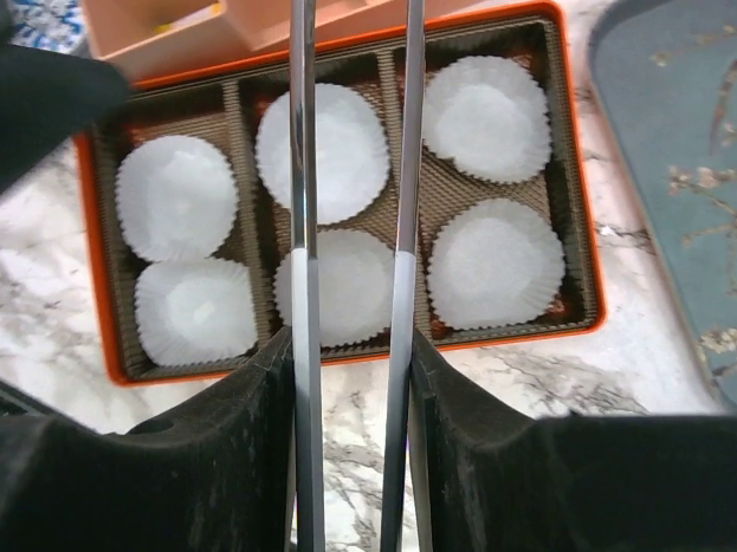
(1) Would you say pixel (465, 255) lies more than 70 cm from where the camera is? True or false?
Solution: False
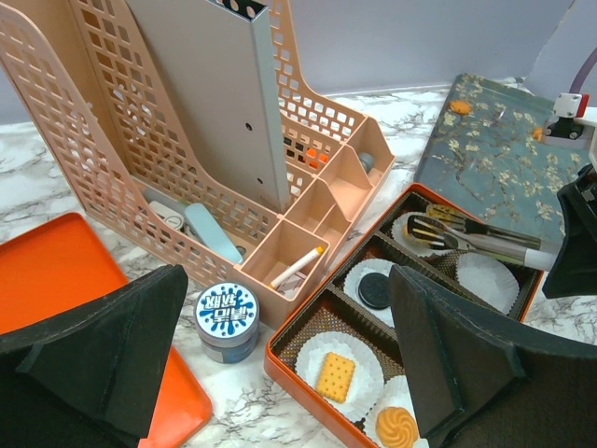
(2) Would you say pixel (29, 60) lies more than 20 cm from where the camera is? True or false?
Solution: True
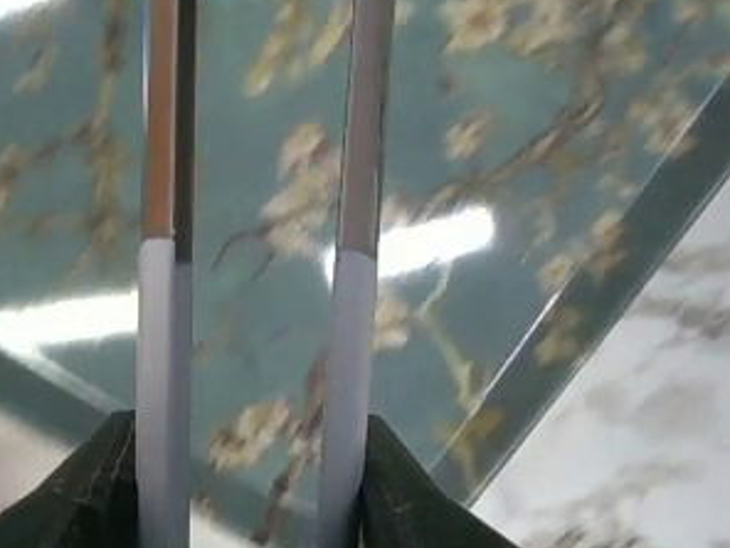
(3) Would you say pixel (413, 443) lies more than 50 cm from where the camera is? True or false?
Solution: False
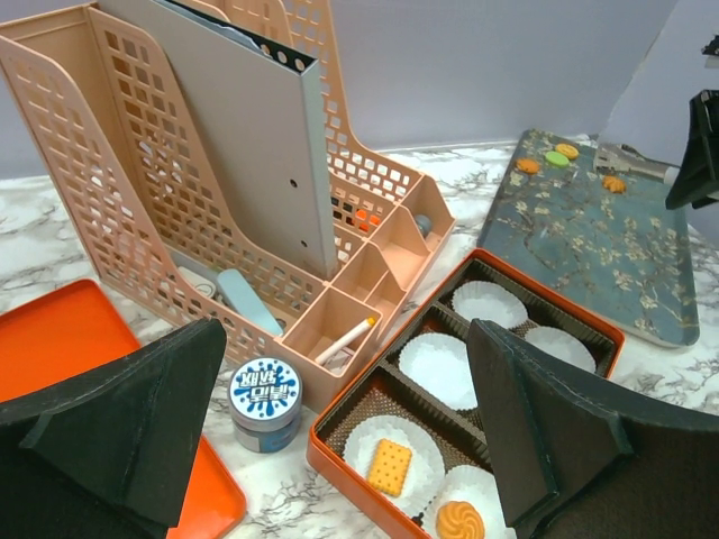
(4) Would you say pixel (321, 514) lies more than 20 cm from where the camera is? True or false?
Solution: True
